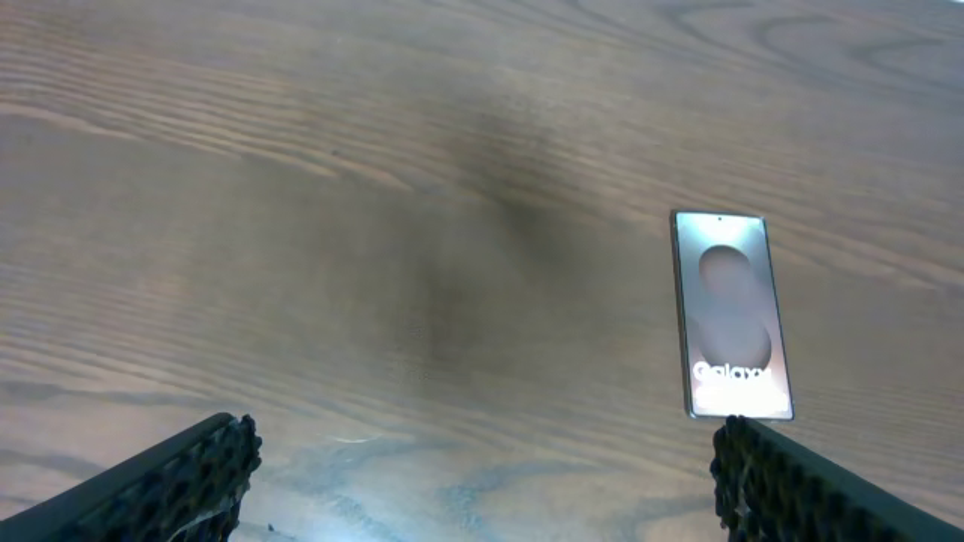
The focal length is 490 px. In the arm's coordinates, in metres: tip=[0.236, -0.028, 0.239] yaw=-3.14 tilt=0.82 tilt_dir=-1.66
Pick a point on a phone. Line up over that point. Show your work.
Phone: pixel (731, 333)
Going straight down, the gripper lands at: (443, 453)
Offset right in the image ~ 0.217 m
Offset up in the image ~ 0.089 m
Image right, in the arm's axes = (cos(yaw), sin(yaw)) = (cos(-3.14), sin(-3.14)) = (-1.000, -0.002)
Image up, in the arm's axes = (-sin(yaw), cos(yaw)) = (0.002, -1.000)
Move = offset right * image right + offset up * image up = 0.217 * (-1.000, -0.002) + 0.089 * (0.002, -1.000) = (-0.217, -0.089) m
Target = tip + move = (0.236, -0.028) + (-0.217, -0.089) = (0.019, -0.117) m
Distance to move = sqrt((-0.217)**2 + (-0.089)**2) = 0.235 m
Lined up already (within 0.02 m)? 0.235 >= 0.02, so no
